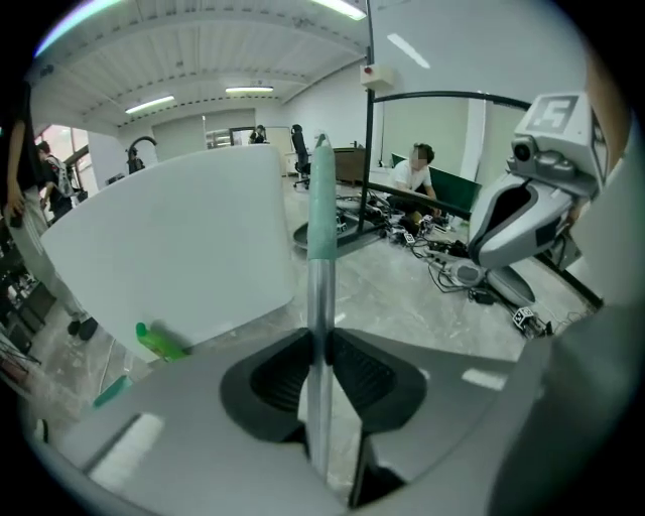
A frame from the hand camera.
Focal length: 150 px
Checking: how far is point 347,170 from my camera right now?
Options: 2.74 m | 0.69 m | 5.46 m | 1.38 m

2.74 m

How far away does point 298,117 sit from the point where this was shot?
Options: 3.49 m | 1.92 m | 1.05 m | 6.35 m

3.49 m

Which is farther away in this picture, point 255,219 or point 364,131?
Options: point 364,131 | point 255,219

point 364,131

How far would I have to move to get from point 255,219 to point 444,181 in a straight line?
Options: 3.62 m | 2.11 m

2.11 m

Which is closer to where the photo was taken from, point 359,148 or point 444,181?
Options: point 359,148 | point 444,181

point 444,181

From this vantage point, how far off is point 384,181?
Options: 4.49 m | 1.53 m | 2.62 m

2.62 m

